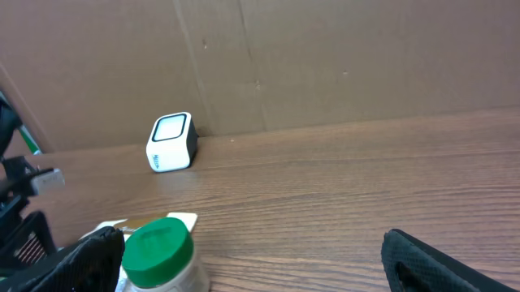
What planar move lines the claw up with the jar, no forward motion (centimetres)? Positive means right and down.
-8.7, 12.5
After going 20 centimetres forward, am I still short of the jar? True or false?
False.
